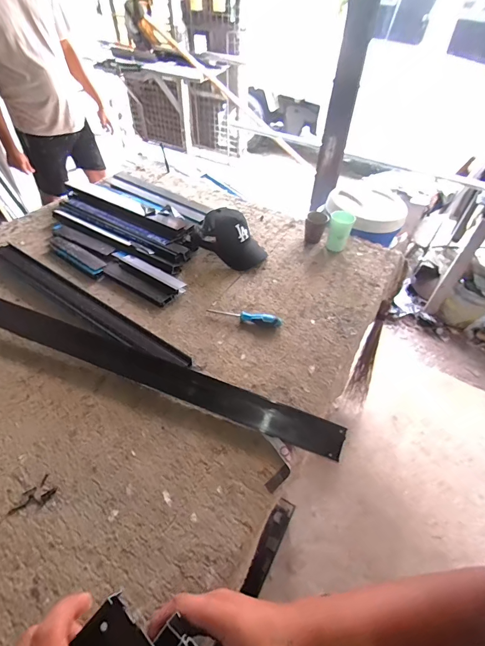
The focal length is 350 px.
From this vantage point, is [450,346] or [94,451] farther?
[450,346]

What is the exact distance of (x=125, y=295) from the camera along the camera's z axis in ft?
3.309

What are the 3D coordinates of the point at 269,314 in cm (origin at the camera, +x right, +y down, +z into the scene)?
(7.4, -2.4, 96.3)

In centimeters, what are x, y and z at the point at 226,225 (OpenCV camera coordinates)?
(-5.1, -30.3, 109.5)

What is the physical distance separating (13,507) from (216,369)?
46.3 centimetres

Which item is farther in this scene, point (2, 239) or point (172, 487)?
point (2, 239)

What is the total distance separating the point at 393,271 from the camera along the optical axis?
1.166 m

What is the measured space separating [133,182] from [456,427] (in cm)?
180.9

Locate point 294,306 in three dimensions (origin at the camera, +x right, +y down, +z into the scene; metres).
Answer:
(0.150, -0.048, 1.007)

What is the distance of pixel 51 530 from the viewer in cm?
59.5

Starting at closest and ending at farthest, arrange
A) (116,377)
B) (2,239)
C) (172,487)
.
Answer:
(172,487) < (116,377) < (2,239)

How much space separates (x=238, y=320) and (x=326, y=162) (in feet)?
3.134

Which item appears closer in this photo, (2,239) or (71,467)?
(71,467)

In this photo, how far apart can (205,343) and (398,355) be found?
1.434 metres

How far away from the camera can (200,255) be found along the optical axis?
113.8cm

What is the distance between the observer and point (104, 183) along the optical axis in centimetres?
143.7

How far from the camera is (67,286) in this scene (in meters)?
0.981

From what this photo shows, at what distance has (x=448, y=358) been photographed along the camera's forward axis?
2.152 metres

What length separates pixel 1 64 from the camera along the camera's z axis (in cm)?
149.6

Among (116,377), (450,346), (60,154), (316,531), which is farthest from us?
(450,346)

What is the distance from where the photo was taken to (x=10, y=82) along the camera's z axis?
61.50 inches

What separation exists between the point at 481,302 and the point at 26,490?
2521 mm

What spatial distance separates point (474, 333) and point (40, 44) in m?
2.828
